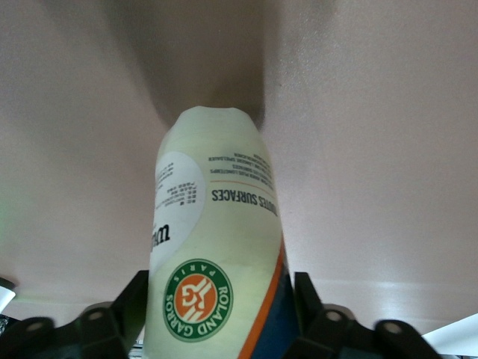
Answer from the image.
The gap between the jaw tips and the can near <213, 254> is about 61mm.
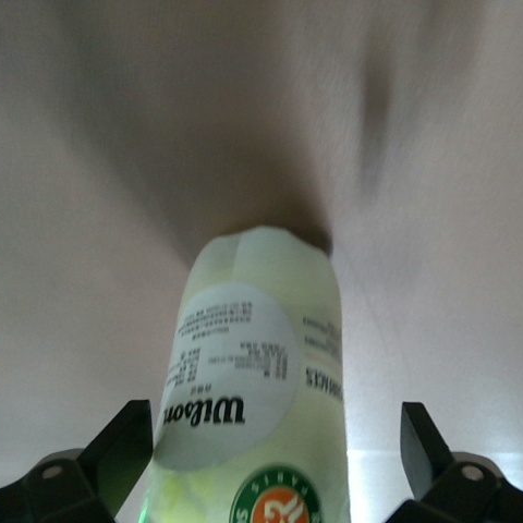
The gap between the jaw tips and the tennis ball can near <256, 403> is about 34mm.
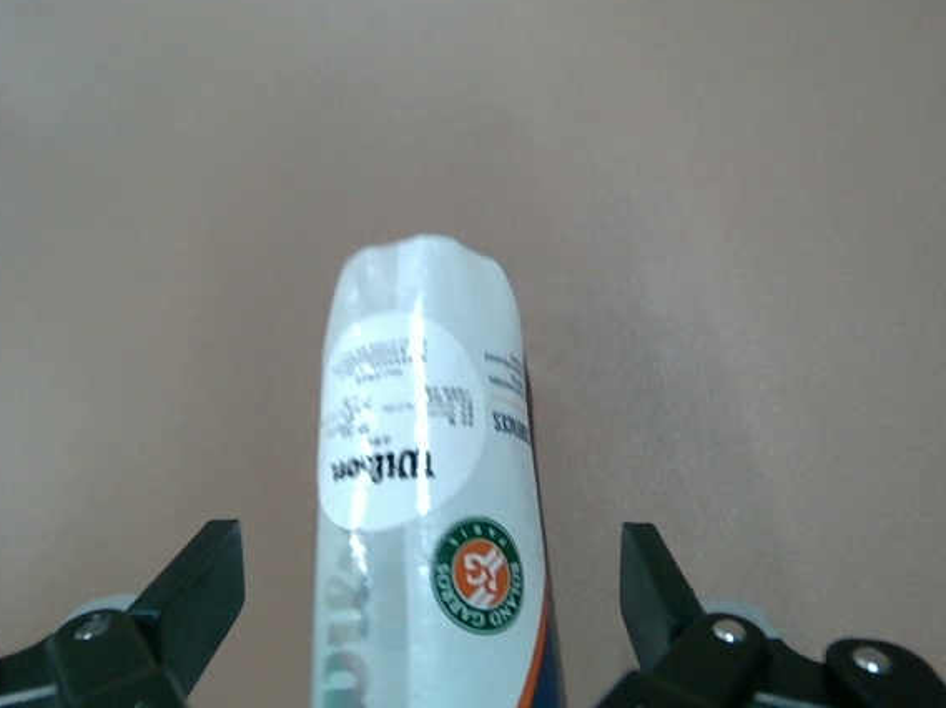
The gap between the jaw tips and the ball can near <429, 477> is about 25mm.
